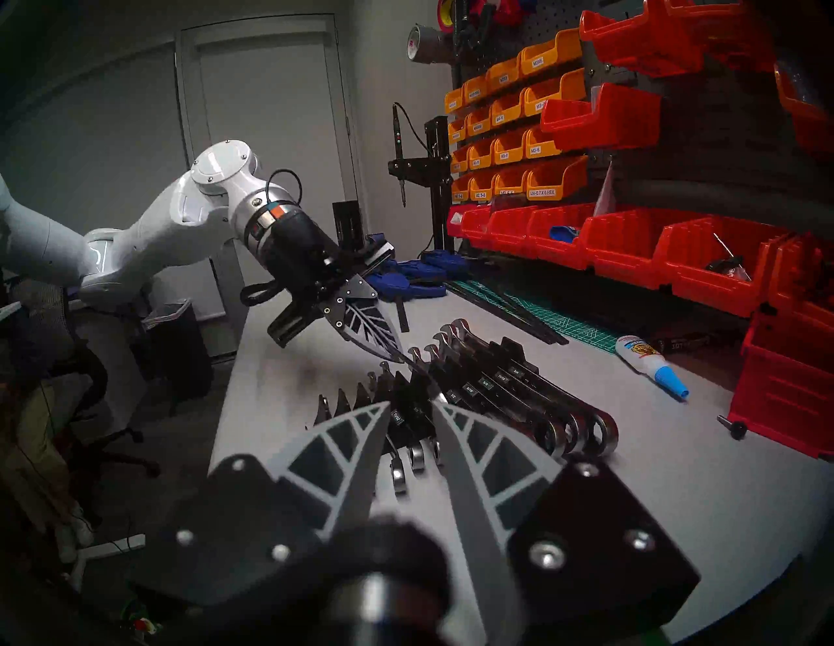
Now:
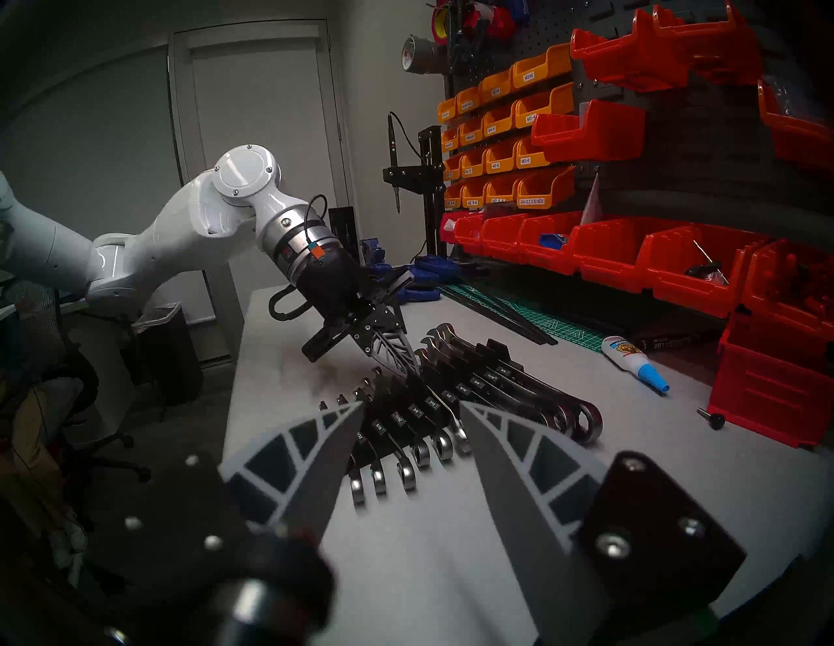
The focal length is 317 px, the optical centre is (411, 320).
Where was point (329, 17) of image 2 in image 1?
[337, 11]
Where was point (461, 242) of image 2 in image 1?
[468, 236]
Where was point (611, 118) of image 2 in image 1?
[624, 102]
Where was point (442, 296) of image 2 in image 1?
[448, 292]
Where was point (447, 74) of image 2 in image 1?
[454, 63]
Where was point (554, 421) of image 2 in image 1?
[566, 429]
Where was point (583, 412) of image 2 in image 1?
[596, 421]
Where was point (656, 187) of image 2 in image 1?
[673, 176]
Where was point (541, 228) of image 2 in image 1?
[552, 220]
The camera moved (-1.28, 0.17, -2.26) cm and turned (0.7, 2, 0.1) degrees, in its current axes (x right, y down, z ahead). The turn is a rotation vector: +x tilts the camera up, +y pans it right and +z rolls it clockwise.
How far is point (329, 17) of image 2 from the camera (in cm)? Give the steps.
Match in image 1: (337, 11)
Lens distortion: too large to triangulate
Estimated depth ≈ 183.7 cm
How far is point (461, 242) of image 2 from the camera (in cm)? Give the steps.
Match in image 1: (468, 236)
Lens distortion: small
With the camera's turn undone = (468, 236) rotated by (-0.7, -2, -0.1) degrees = (456, 241)
Shift in x = 456 - 461 = -5 px, too small to triangulate
Estimated depth ≈ 65.8 cm
